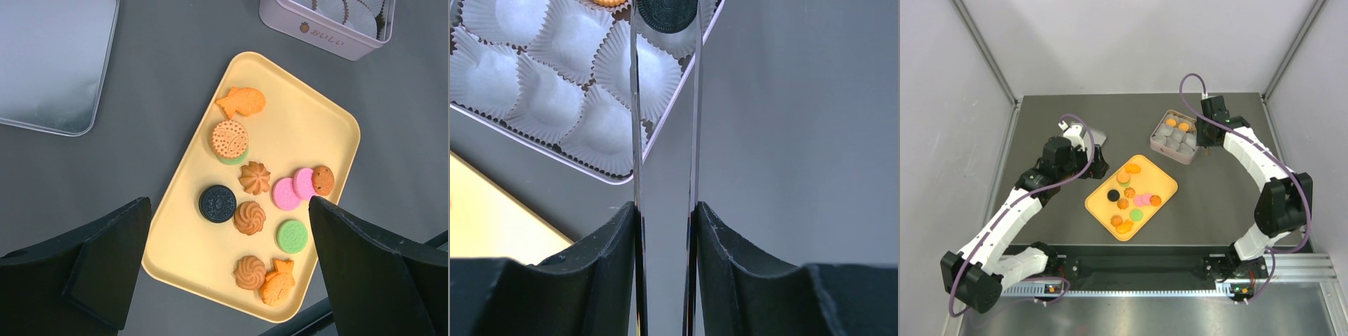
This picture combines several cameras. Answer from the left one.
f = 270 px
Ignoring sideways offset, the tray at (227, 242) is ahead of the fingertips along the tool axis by 3 inches.
